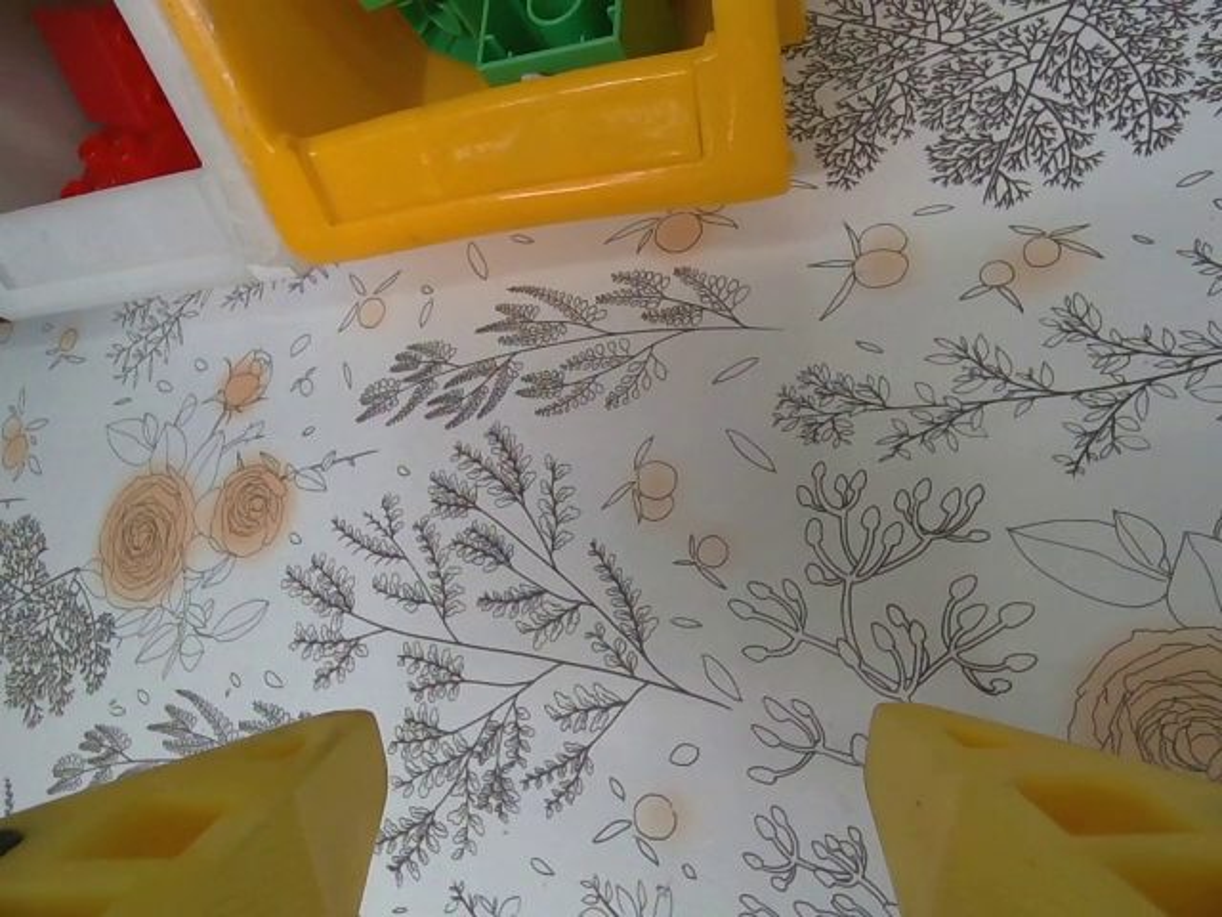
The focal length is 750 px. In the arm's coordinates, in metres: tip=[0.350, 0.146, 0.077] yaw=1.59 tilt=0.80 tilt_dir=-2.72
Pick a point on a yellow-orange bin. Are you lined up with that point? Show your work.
Yellow-orange bin: at (535, 153)
Going straight down, the gripper lands at: (742, 715)
Offset right in the image ~ -0.024 m
Offset up in the image ~ 0.109 m
Image right, in the arm's axes = (cos(yaw), sin(yaw)) = (cos(1.59), sin(1.59)) = (-0.019, 1.000)
Image up, in the arm's axes = (-sin(yaw), cos(yaw)) = (-1.000, -0.019)
Move = offset right * image right + offset up * image up = -0.024 * (-0.019, 1.000) + 0.109 * (-1.000, -0.019) = (-0.109, -0.026) m
Goal = tip + move = (0.350, 0.146) + (-0.109, -0.026) = (0.241, 0.120) m
Length of the move = sqrt((-0.109)**2 + (-0.026)**2) = 0.112 m
Lined up (within 0.02 m)? 0.112 >= 0.02, so no
